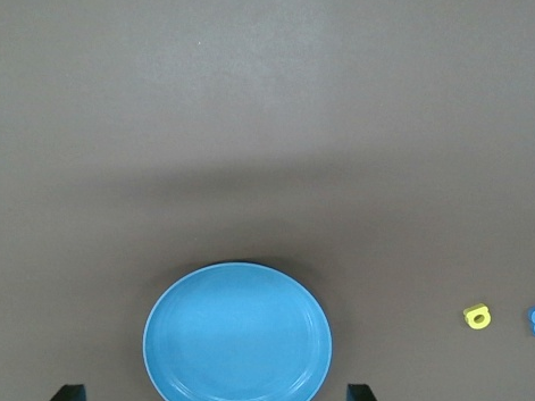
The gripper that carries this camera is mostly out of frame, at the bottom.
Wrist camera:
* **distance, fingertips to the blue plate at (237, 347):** 32.3 cm
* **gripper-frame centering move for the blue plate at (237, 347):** right 0.2 cm, then down 9.5 cm
